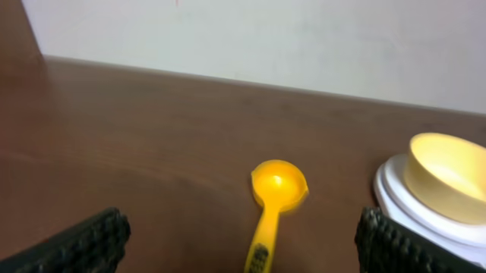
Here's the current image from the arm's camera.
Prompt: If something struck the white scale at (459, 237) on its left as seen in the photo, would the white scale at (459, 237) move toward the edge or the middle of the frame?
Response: the edge

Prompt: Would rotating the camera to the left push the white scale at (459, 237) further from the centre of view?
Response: yes

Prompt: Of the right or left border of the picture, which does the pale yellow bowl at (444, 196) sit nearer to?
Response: right

